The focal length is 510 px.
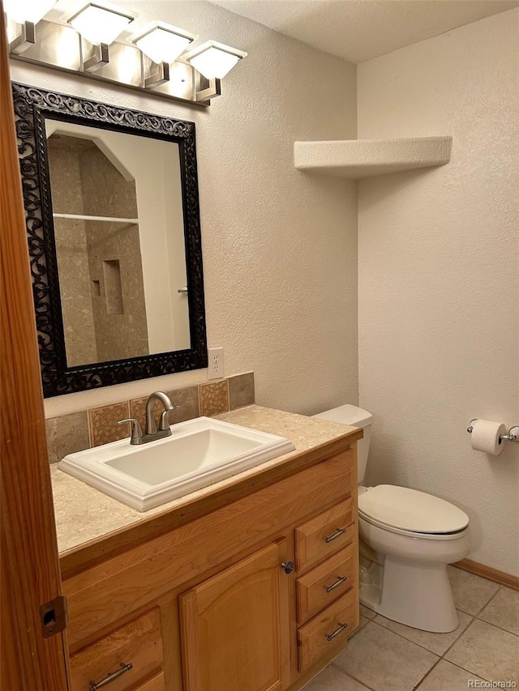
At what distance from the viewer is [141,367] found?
5.75 ft

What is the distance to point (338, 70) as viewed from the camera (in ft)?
7.94

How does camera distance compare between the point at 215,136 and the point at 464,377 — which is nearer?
the point at 215,136

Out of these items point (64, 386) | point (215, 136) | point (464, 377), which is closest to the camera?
point (64, 386)

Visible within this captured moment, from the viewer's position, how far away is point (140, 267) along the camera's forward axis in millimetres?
1753

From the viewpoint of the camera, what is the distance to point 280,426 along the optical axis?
1.83 meters

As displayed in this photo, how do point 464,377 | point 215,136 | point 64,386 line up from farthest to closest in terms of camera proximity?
1. point 464,377
2. point 215,136
3. point 64,386

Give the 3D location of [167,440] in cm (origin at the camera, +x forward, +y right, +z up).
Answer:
(165, -30, -30)

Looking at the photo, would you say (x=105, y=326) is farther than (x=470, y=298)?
No

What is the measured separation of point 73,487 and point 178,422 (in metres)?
0.54

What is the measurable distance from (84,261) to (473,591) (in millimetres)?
2095

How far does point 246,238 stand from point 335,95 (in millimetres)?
917

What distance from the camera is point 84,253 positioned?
1.60 metres

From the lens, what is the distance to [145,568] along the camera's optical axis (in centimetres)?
119

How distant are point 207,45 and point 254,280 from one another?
85cm

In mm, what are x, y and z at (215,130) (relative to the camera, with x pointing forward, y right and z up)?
(1924, -165, 804)

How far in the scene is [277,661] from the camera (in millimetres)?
1567

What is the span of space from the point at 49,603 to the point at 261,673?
111 cm

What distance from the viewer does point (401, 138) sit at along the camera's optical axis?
2.27 meters

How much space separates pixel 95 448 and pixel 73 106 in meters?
1.03

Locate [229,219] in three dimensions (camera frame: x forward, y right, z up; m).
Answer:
(2.00, -0.12, 0.49)

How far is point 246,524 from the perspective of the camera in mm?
1421
